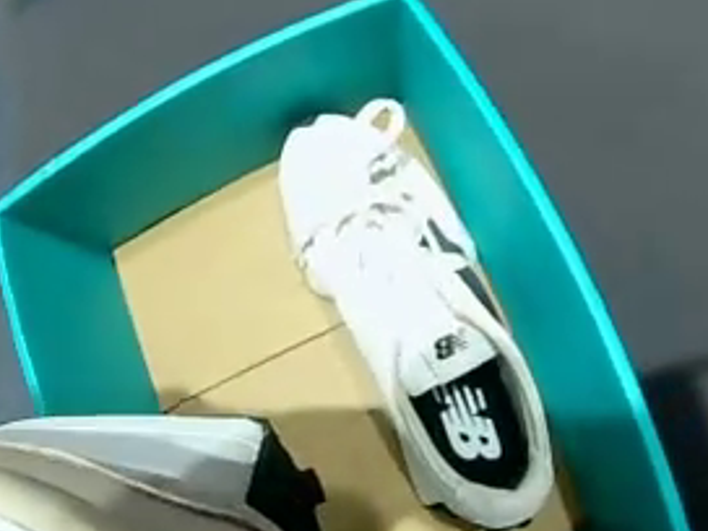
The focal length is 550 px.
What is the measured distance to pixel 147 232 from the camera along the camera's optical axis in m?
0.437

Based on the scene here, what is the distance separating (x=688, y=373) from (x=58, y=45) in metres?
0.684

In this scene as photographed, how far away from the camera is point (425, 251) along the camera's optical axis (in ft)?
1.041

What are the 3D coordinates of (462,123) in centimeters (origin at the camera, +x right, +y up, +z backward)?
(6.2, 8.7, -31.8)

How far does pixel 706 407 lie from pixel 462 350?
235 millimetres

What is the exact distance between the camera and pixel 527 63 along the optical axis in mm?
441

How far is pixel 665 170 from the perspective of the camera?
0.405 metres

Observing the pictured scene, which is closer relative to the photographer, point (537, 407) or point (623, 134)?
point (537, 407)

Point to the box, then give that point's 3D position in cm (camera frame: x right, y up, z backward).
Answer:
(586, 386), at (12.9, -6.2, -28.0)

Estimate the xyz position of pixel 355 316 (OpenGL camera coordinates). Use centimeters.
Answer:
(0.1, -2.9, -31.2)

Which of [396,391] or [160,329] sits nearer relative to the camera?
[396,391]

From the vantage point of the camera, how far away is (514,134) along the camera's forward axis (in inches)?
16.74

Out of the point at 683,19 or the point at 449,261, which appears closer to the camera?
the point at 449,261

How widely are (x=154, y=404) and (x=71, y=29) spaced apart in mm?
432

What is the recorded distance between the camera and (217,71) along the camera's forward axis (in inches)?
12.21

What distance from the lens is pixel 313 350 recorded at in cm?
39.6

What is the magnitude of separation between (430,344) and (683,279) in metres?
0.241

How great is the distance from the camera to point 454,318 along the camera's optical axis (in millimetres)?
293
